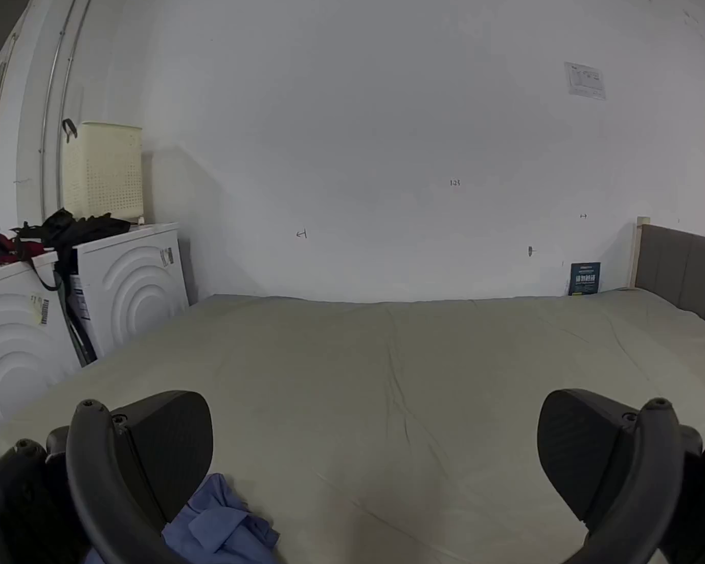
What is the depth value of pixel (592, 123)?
~857 mm.
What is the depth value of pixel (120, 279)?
~879 mm.
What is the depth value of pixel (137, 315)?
~968 mm.
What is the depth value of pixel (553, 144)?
~934 mm.
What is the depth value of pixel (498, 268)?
~1132 mm.
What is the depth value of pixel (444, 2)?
~816 mm.
